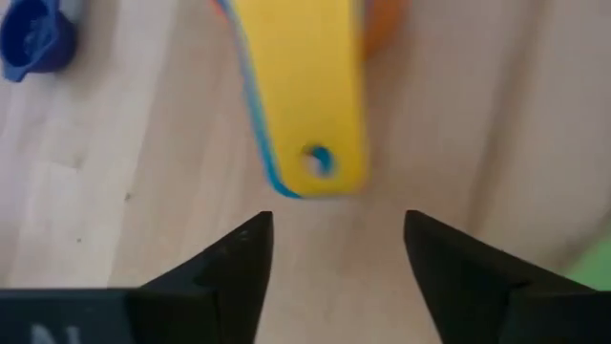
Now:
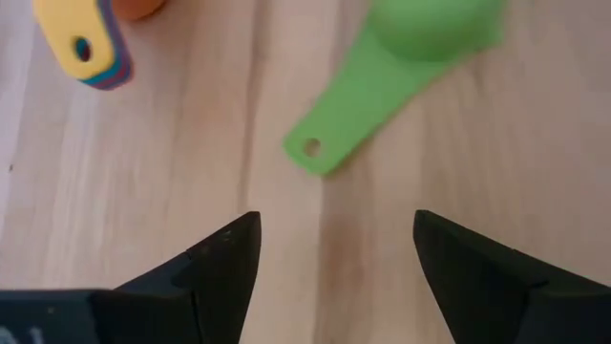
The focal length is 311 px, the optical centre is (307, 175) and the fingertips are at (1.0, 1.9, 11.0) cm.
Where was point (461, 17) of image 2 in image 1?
out of view
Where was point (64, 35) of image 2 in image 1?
[296, 143]
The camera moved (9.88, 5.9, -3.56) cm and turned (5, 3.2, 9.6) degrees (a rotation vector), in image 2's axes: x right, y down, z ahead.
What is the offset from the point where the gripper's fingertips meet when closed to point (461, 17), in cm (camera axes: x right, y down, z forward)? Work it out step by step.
Match in image 1: out of view, so can't triangulate
Depth ≈ 12.6 cm
Right of the camera = (x − centre x) × depth ÷ focal length = (461 − 307) × 12.6 ÷ 311 = 6.2 cm
Down from the camera = (y − centre y) × depth ÷ focal length = (17 − 175) × 12.6 ÷ 311 = -6.4 cm
Offset = (right, down, depth) − fingertips = (6.2, -6.4, 12.6) − (1.0, 1.9, 11.0) = (5.2, -8.3, 1.6) cm
Between the fingers? no
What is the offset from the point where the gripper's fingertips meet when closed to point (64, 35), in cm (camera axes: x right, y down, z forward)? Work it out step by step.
Match in image 1: (296, 143)
Lens distortion: small
Without the rotation = (296, 143) rotated by (-5, -3.2, -9.6) degrees = (276, 174)
Disparity in x = 276 − 64 = 212 px
Pixels from centre = 276 − 307 = -31 px
Depth = (focal length × move right − pixels from centre × move ahead) ÷ disparity = (311 × 9.88 − (-31) × (-3.56)) ÷ 212 = (3072.68 − 110.36) ÷ 212 = 2962.32 ÷ 212 = 14.0 cm
Right of the camera ≈ -11.1 cm
Down from the camera ≈ -6.4 cm
Offset = (right, down, depth) − fingertips = (-11.1, -6.4, 14.0) − (1.0, 1.9, 11.0) = (-12.1, -8.3, 3.0) cm
Between the fingers? no
